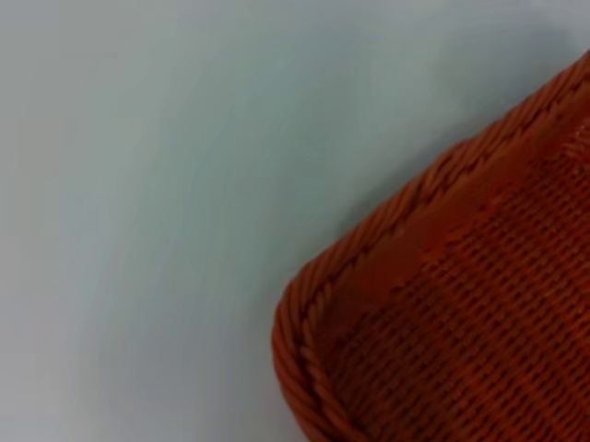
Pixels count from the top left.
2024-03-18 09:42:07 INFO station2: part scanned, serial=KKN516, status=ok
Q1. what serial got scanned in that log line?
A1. The scanned serial was KKN516.

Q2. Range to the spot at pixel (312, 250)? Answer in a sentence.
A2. The camera is separated from the spot at pixel (312, 250) by 11.9 inches.

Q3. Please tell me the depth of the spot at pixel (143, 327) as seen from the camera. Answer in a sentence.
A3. Along the camera's viewing axis, the spot at pixel (143, 327) is 10.4 inches out.

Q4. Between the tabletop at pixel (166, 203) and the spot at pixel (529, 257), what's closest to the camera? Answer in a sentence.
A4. The nearer to the camera, of the tabletop at pixel (166, 203) and the spot at pixel (529, 257), is the tabletop at pixel (166, 203).

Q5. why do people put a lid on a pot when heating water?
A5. A lid traps heat and steam, so the water boils faster.

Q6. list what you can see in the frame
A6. A reddish-orange woven basket and a plain pale surface.

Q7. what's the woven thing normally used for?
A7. Holding or carrying small items.

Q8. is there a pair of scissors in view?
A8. No, there are no scissors in view.

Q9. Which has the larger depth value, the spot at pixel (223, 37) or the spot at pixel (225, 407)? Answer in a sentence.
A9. Of the spot at pixel (223, 37) and the spot at pixel (225, 407), the one farther from the camera is the spot at pixel (223, 37).

